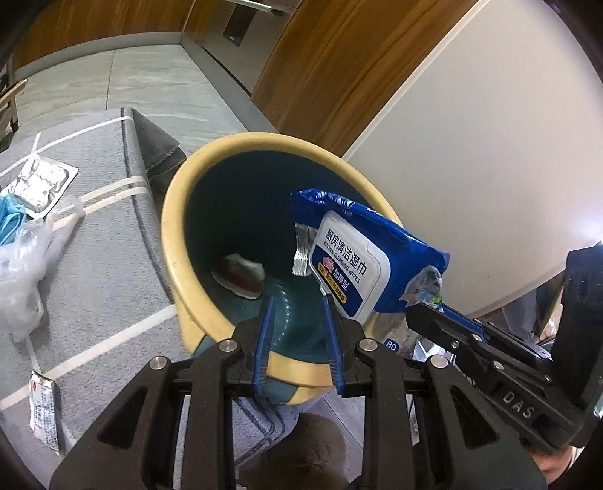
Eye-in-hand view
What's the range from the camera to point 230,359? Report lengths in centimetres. 7.2 centimetres
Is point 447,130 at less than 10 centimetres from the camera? no
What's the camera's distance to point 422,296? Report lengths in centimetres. 12.6 centimetres
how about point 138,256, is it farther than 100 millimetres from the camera yes
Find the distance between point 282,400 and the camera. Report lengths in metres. 0.121 metres
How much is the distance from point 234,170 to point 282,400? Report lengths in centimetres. 21.3 centimetres
